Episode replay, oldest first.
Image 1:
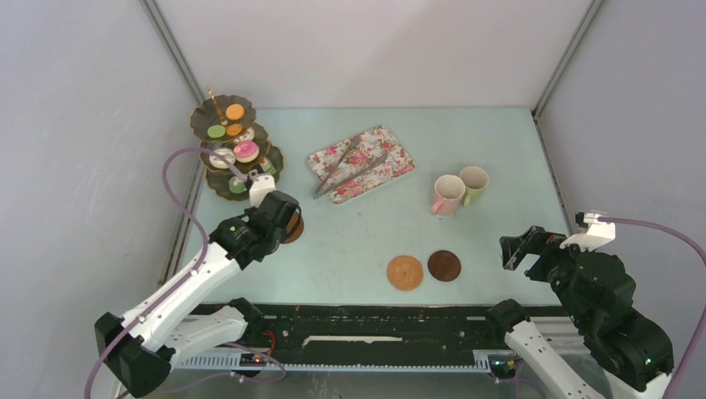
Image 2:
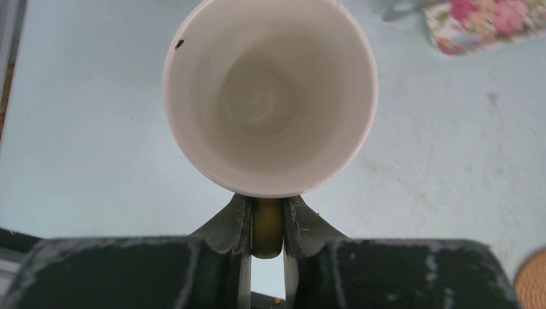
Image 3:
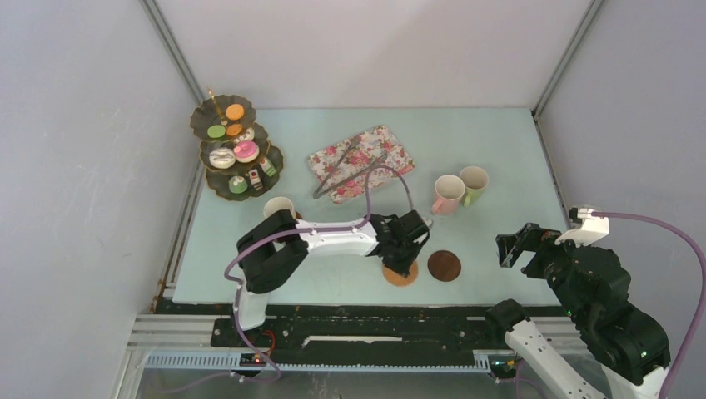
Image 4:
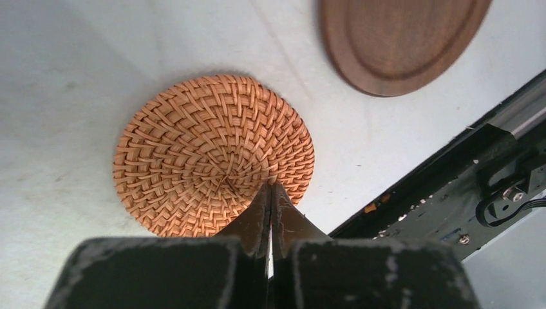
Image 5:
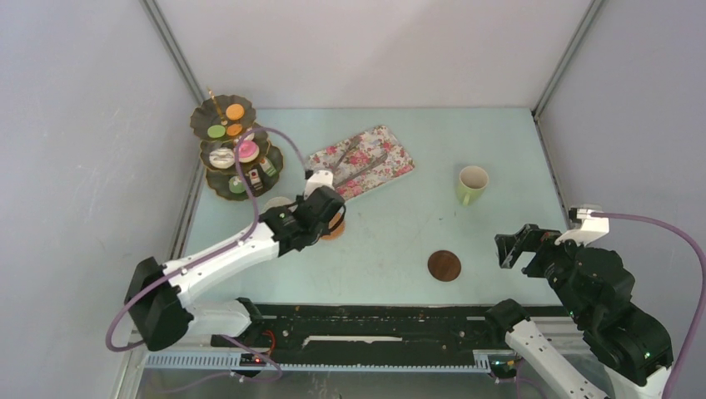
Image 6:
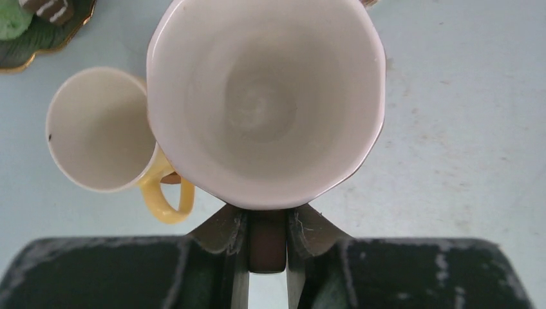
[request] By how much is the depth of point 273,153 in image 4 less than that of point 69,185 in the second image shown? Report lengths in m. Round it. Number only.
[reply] 0.16
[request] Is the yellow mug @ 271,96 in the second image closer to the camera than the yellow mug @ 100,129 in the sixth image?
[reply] Yep.
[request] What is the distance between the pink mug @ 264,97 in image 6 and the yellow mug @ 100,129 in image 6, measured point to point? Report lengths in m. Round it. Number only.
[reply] 0.16
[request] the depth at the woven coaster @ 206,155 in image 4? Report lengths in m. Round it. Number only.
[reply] 0.13
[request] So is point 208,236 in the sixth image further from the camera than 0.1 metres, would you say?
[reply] Nope.
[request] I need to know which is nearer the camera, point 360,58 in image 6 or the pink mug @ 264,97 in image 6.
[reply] point 360,58 in image 6
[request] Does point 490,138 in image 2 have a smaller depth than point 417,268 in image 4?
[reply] Nope.
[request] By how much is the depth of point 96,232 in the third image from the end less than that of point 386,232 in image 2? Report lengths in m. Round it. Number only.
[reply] 0.16
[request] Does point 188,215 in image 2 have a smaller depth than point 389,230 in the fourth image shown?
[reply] Nope.
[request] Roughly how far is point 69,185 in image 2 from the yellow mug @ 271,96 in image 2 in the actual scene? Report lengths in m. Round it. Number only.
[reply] 0.28
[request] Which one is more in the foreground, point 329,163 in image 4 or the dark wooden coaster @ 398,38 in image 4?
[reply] dark wooden coaster @ 398,38 in image 4
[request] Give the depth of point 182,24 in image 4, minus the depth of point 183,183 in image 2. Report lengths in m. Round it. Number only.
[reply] -0.19
